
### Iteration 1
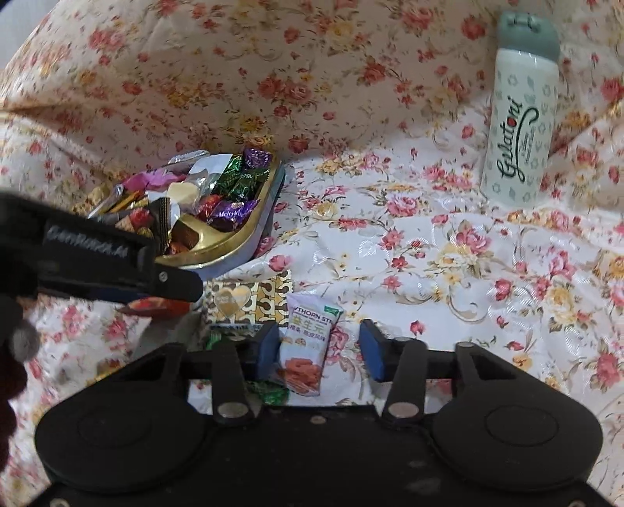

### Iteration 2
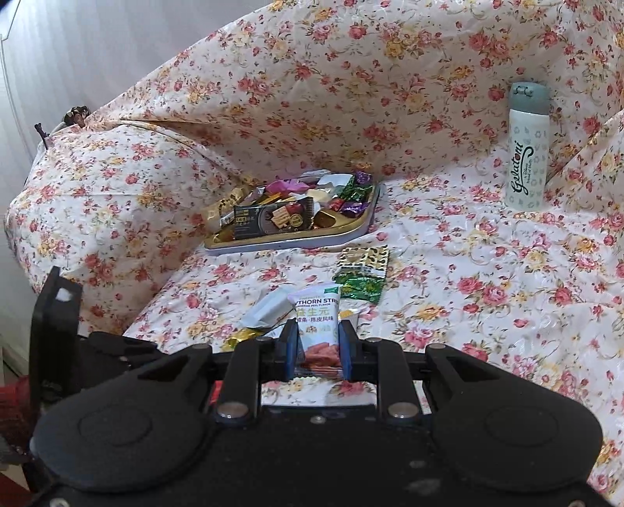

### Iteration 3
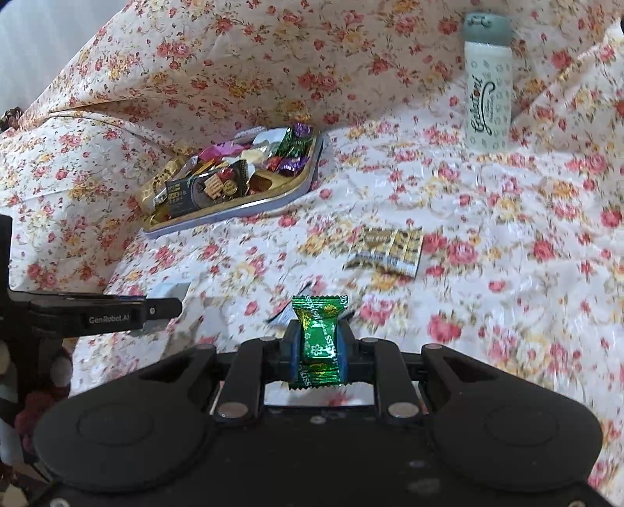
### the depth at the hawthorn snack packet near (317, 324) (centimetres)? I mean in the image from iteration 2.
14.3

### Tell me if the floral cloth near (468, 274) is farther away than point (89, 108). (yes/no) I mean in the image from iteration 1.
No.

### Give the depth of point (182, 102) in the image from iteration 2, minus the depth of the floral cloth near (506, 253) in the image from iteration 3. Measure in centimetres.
26.2

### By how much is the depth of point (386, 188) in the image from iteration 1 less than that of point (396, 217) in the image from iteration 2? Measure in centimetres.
14.9

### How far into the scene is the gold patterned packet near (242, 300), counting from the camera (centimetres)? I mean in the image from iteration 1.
18.4

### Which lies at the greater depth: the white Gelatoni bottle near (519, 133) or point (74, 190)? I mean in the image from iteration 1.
point (74, 190)

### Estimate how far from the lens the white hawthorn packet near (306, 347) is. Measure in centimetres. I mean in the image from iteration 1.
15.5

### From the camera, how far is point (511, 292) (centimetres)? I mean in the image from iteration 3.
19.4

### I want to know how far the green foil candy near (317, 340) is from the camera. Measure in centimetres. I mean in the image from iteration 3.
13.1

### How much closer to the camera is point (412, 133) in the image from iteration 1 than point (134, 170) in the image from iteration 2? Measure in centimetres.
17.2

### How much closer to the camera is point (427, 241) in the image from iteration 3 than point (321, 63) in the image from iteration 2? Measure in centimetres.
11.6

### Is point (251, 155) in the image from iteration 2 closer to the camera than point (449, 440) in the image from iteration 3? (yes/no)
No.

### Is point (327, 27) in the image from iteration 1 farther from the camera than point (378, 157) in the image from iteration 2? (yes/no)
No.

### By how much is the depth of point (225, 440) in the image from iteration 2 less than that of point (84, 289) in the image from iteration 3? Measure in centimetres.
33.4

